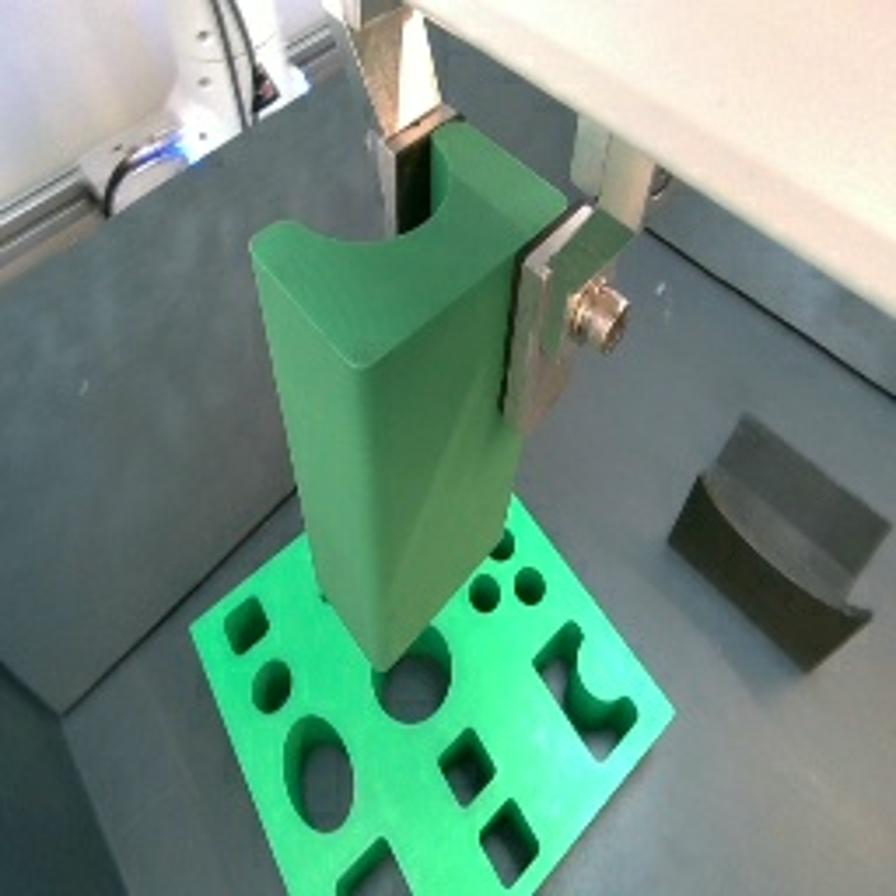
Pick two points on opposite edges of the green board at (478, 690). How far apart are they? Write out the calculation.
Actual size ≈ 24.3 cm
Edge pixels: (245, 778), (622, 637)
Size in the image = √((622 − 245)² + (778 − 637)²) = 403 px
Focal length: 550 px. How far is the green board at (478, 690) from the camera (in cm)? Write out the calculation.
Depth = focal length × actual size / size in the image = 550 × 24.3 / 403 = 33.2 cm
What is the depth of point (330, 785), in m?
0.36
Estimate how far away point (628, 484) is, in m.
0.47
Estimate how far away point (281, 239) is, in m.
0.12
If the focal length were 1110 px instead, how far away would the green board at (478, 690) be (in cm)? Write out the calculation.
Depth = focal length × actual size / size in the image = 1110 × 24.3 / 403 = 66.9 cm
